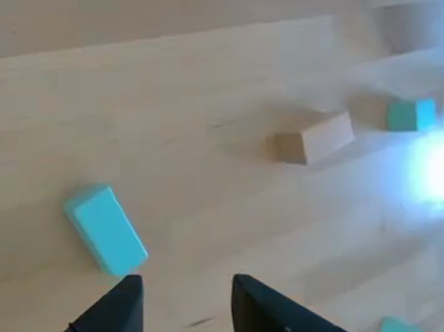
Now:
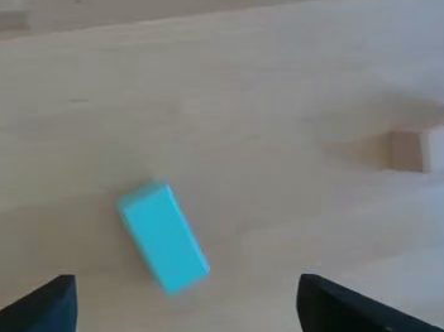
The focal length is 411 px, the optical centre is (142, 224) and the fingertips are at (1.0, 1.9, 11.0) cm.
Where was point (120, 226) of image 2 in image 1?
[69, 225]
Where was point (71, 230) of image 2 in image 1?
[24, 232]
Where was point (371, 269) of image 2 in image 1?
[271, 242]
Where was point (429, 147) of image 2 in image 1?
[306, 144]
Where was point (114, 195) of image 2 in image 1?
[60, 198]
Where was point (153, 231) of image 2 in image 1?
[99, 226]
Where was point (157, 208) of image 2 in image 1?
[102, 207]
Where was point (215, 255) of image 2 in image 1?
[152, 242]
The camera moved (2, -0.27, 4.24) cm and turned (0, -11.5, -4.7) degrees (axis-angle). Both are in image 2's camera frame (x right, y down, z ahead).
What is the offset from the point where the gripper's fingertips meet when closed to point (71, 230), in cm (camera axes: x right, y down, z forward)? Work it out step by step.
Match in image 1: (24, 232)
Lens distortion: small
Corrected for the turn = (24, 232) rotated by (0, 11.5, 4.7) degrees = (109, 226)
Disparity in x = 109 - 71 = 38 px
Pixels from centre = 109 - 142 = -33 px
Depth = (focal length * move right - pixels from centre * move ahead) / disparity = (411 * 2 - (-33) * 4.24) / 38 = (822 - (-139.92)) / 38 = 961.92 / 38 = 25.3 cm
Right of the camera = (x - centre x) * depth / focal length = (71 - 142) * 25.3 / 411 = -4.4 cm
Down from the camera = (y - centre y) * depth / focal length = (230 - 224) * 25.3 / 411 = 0.4 cm
From the fingertips = (right, down, depth) - fingertips = (-4.4, 0.4, 25.3) - (1.0, 1.9, 11.0) = (-5.4, -1.5, 14.3) cm
Between the fingers? no
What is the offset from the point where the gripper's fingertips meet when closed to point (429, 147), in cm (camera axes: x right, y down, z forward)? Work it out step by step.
Match in image 1: (306, 144)
Lens distortion: small, but the shift is too small to rely on once the turn is undone
Depth by eye: about 27.0 cm
Right of the camera: about 19.1 cm
Down from the camera: about -5.2 cm
From the fingertips = (right, down, depth) - fingertips = (19.1, -5.2, 27.0) - (1.0, 1.9, 11.0) = (18.1, -7.1, 16.0) cm
Between the fingers? no
